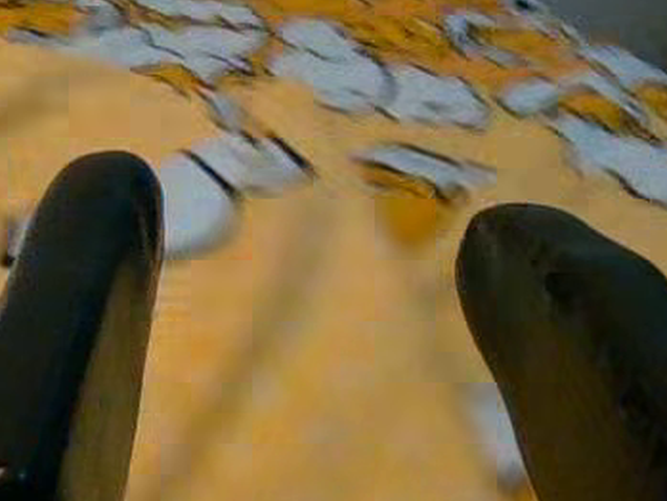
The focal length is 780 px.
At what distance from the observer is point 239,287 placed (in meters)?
0.300

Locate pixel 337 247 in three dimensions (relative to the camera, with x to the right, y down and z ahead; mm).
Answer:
(1, -1, 321)

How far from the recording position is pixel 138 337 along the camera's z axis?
0.292 ft

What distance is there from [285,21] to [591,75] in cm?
29.4

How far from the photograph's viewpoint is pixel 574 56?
0.798m

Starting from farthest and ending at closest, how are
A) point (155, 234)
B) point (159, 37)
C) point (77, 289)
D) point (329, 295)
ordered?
1. point (159, 37)
2. point (329, 295)
3. point (155, 234)
4. point (77, 289)

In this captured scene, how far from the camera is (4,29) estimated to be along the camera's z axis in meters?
0.612

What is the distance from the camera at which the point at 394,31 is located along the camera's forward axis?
0.792m

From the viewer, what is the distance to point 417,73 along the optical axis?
0.685 m

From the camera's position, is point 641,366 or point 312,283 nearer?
point 641,366

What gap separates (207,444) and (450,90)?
0.473m

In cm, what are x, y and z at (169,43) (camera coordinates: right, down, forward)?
(-14.4, -17.9, 65.2)

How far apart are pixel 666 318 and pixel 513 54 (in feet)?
2.449

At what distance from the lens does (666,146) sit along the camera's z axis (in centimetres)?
60.7

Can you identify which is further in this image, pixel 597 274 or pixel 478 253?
pixel 478 253

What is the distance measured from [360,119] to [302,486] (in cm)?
37.1

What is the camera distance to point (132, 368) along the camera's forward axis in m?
0.086

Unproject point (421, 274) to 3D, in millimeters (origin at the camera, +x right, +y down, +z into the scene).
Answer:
(41, 11, 390)

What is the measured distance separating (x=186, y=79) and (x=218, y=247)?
29.0cm

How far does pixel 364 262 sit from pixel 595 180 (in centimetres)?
26.7

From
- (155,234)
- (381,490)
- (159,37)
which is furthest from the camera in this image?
(159,37)

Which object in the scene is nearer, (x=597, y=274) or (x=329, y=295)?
(x=597, y=274)

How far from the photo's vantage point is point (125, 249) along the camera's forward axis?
8.1 cm
